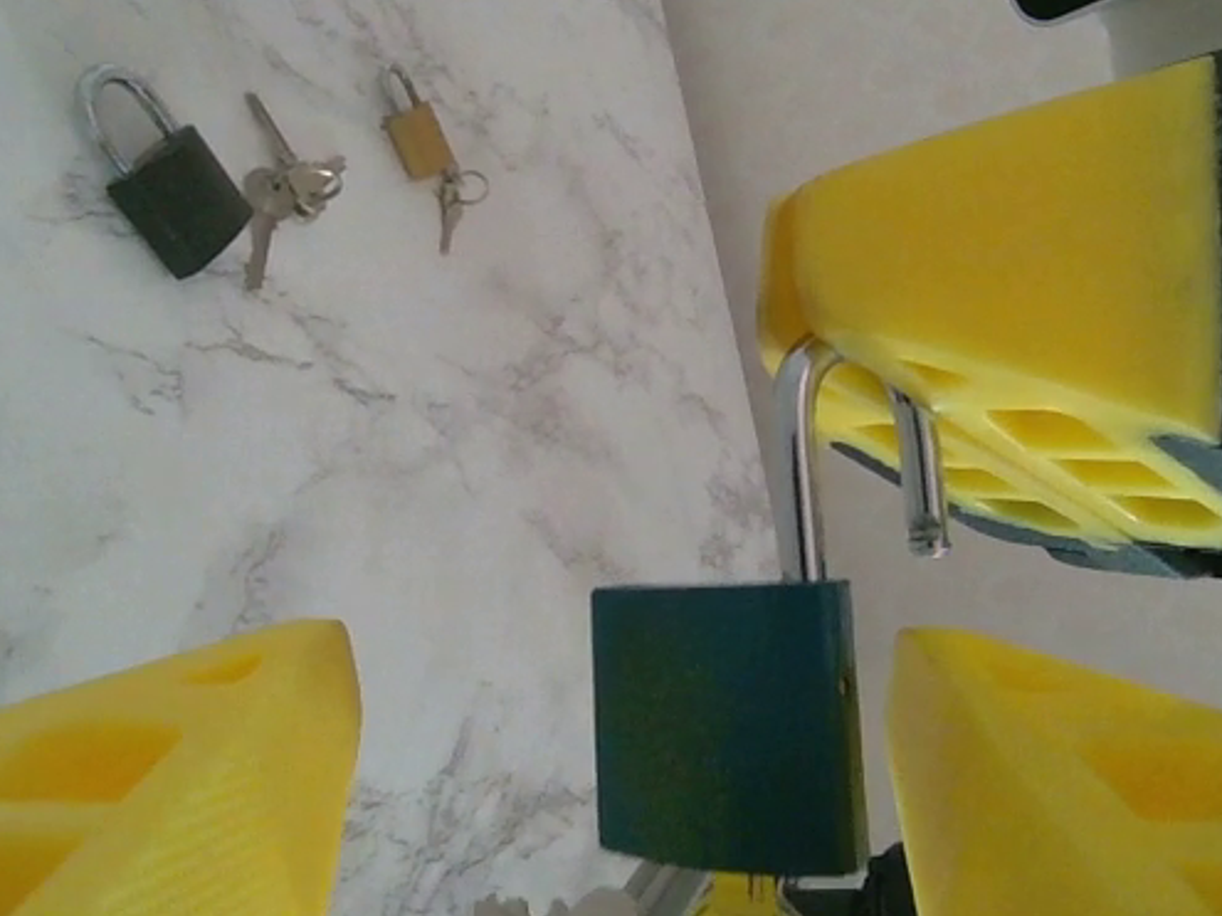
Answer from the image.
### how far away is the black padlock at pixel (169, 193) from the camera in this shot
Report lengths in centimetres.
Somewhere near 23.5 centimetres.

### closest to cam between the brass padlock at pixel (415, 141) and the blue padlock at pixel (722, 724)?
Looks like the blue padlock.

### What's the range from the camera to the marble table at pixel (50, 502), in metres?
I'd estimate 0.202 metres.

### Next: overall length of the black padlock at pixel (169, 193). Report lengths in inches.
Approximately 2.0 inches.

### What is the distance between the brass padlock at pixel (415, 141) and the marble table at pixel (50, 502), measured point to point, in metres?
roughly 0.196 metres

